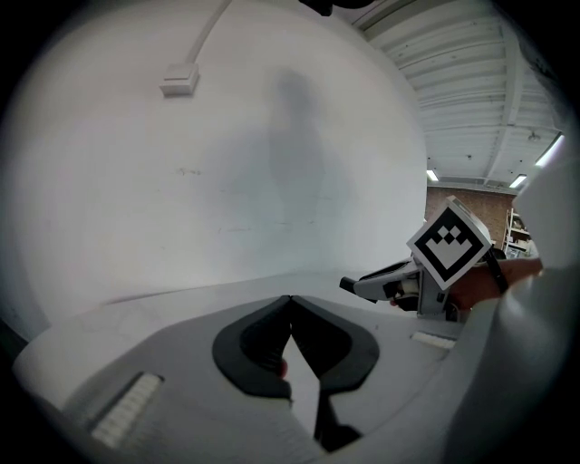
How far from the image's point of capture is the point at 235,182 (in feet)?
1.101

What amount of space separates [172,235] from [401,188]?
1.191m

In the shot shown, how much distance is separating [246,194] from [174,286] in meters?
0.334

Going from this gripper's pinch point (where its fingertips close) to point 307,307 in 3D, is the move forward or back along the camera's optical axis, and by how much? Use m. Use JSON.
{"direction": "back", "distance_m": 0.025}

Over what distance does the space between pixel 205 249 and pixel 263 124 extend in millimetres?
387

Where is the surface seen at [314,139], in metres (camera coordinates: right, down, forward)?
(0.084, -0.311, 0.408)

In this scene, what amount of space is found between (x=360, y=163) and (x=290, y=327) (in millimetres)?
647

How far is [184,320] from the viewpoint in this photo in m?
0.209

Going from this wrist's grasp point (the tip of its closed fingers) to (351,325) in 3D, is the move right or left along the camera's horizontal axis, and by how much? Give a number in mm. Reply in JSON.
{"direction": "right", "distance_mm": 25}

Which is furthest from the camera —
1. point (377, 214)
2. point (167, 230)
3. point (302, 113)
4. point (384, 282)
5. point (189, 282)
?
point (377, 214)

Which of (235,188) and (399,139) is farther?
(399,139)

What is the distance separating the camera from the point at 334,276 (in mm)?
457

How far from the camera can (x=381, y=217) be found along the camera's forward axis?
2.191 feet

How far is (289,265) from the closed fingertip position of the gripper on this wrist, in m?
0.352

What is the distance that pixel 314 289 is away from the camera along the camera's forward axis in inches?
14.75

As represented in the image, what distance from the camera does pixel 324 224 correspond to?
1.615ft

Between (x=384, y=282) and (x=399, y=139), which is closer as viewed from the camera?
(x=384, y=282)

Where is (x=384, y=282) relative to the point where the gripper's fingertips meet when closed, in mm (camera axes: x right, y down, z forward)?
(123, 17, 48)

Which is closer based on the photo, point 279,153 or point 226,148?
point 226,148

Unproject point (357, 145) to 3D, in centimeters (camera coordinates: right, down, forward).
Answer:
(29.7, -37.2, 50.1)

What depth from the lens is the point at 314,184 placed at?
1.448ft

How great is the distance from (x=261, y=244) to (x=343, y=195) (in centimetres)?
36.3

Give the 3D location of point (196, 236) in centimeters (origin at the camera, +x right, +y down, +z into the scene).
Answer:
(-24.2, 1.4, 31.5)

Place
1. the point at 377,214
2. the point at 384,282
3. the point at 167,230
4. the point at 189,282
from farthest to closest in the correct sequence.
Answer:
1. the point at 377,214
2. the point at 189,282
3. the point at 167,230
4. the point at 384,282

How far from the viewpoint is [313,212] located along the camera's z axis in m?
0.460

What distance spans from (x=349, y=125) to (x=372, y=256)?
67.0cm

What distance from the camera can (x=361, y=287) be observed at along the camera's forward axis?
0.642ft
